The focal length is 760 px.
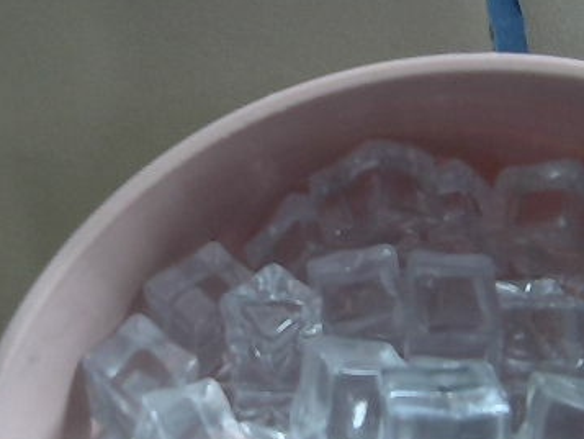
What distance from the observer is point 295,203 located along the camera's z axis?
198 millimetres

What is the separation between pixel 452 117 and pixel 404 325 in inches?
2.06

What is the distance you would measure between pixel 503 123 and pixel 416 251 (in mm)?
39

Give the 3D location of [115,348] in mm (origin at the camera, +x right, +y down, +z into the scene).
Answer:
(-43, 32, 185)

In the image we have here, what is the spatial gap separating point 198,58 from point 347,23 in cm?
4.9

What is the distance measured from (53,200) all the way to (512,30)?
156mm

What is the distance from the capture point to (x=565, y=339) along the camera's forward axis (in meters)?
0.191

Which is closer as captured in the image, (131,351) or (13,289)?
(131,351)

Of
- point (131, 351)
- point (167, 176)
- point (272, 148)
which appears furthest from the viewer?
point (131, 351)

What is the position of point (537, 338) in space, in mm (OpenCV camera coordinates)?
(60, 29, 190)

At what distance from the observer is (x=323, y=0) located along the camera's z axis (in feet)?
0.785

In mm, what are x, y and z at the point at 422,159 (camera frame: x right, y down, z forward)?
(33, -15, 191)

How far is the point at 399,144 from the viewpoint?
18.7 cm

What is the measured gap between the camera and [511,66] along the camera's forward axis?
140mm

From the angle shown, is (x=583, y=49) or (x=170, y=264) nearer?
(x=170, y=264)

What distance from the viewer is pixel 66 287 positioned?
14.8 centimetres

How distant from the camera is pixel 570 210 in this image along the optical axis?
0.190 metres

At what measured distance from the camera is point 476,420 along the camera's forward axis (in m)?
0.156

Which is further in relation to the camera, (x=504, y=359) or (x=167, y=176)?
(x=504, y=359)

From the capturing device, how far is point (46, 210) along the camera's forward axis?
243mm

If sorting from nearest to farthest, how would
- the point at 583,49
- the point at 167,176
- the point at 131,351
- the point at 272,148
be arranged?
the point at 167,176
the point at 272,148
the point at 131,351
the point at 583,49

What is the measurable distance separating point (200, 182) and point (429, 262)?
0.065 m

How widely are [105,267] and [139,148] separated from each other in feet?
0.296
